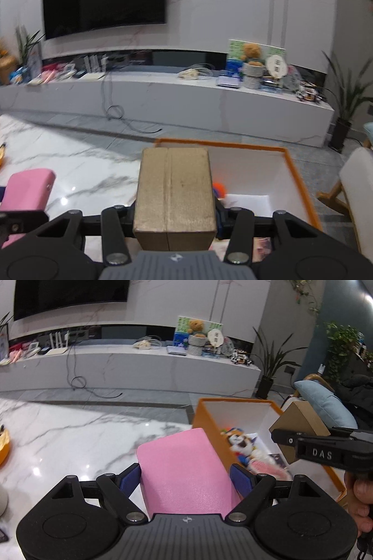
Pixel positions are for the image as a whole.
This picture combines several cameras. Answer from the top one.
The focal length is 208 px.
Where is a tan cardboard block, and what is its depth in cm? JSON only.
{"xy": [175, 192], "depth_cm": 10.1}
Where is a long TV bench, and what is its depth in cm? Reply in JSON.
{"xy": [165, 92], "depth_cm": 131.6}
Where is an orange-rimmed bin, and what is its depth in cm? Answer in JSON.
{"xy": [264, 175], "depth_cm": 34.4}
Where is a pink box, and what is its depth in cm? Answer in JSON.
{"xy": [28, 189], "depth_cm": 15.7}
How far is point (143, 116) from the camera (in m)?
1.45
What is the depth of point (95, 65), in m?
1.50
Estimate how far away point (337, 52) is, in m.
1.05
